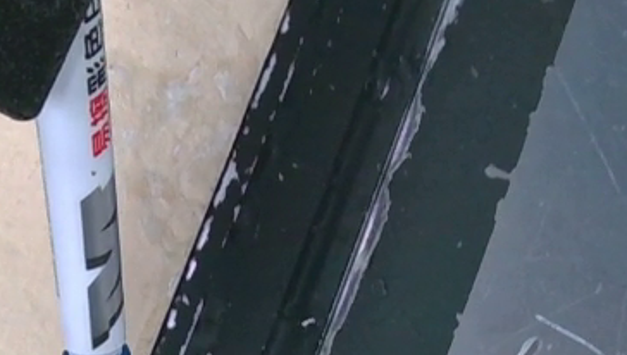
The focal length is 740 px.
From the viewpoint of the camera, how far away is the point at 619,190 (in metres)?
0.34

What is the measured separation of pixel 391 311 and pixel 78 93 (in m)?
0.23

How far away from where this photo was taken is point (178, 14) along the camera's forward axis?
11.71 inches

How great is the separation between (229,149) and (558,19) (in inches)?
5.90

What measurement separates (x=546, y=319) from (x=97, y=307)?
25.7cm

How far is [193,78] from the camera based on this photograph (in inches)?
11.66

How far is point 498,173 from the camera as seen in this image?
0.33 metres

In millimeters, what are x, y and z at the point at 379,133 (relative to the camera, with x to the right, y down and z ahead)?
(25, -17, 313)

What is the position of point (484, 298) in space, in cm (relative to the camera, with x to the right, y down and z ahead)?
(6.8, 5.0, 31.7)

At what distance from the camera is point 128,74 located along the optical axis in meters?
0.29

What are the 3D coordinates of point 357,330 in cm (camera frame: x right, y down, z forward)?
(1.6, 6.1, 29.9)

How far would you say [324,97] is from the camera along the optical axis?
30.9 cm

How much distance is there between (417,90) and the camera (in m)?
0.32

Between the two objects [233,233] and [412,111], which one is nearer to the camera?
[233,233]

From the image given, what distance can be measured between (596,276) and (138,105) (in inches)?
7.96

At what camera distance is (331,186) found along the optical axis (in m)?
0.30

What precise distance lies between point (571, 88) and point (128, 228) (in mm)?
194

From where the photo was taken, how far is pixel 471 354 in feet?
1.02

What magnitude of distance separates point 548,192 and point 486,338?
0.217ft
